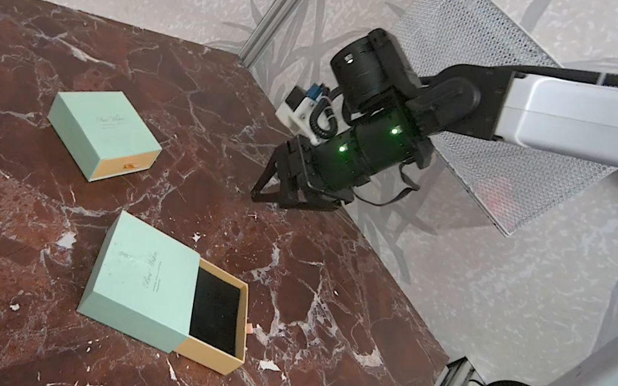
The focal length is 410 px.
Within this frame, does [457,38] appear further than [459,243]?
No

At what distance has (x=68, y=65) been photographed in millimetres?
484

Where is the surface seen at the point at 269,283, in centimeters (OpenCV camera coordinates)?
(-5.4, 10.9, 52.2)

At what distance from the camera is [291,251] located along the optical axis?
1.977 feet

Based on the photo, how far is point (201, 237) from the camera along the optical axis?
0.480 m

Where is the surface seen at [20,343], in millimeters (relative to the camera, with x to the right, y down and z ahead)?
(-214, 105, 265)

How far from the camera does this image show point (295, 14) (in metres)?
0.916

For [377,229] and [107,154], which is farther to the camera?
[377,229]

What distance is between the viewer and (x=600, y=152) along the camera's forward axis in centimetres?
39.1

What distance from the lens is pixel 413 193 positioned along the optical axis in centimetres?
82.5

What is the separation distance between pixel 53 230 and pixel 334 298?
39.7cm

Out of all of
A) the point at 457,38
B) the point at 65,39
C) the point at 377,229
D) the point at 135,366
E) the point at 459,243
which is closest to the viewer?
the point at 135,366

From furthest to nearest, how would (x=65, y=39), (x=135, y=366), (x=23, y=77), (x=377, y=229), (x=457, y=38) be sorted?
(x=377, y=229), (x=457, y=38), (x=65, y=39), (x=23, y=77), (x=135, y=366)

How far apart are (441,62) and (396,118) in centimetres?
36.7

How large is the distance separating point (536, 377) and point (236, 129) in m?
0.623

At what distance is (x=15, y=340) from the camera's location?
0.862 feet

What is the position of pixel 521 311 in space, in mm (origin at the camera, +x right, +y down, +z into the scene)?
(335, 183, 754)

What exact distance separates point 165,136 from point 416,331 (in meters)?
0.507

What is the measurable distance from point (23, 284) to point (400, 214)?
26.56 inches

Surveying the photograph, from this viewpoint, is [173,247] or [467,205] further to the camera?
[467,205]

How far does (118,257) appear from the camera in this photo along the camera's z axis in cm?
33.1

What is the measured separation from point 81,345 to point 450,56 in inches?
27.15

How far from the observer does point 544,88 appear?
394 mm
